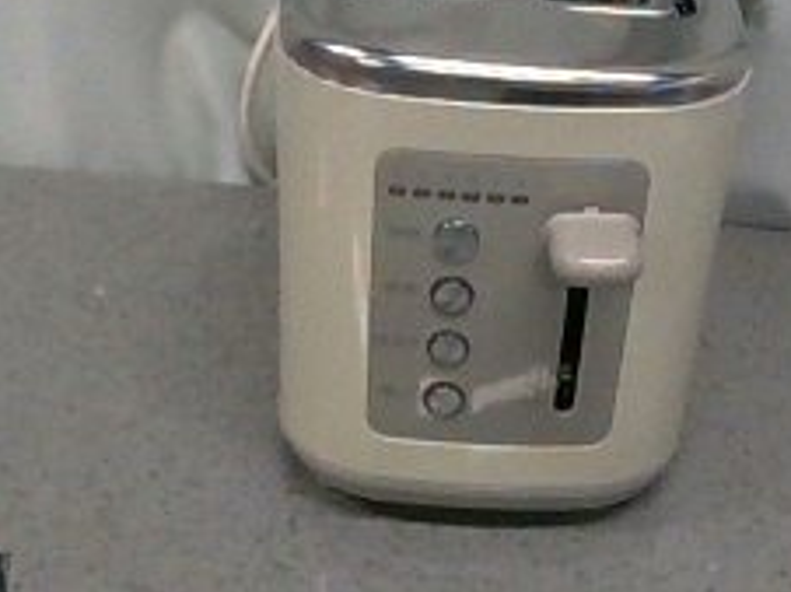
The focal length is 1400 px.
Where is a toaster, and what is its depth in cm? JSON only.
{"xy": [509, 71], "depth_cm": 41.0}
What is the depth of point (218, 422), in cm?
56.1
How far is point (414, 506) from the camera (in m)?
0.52
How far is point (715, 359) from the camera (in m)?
0.62
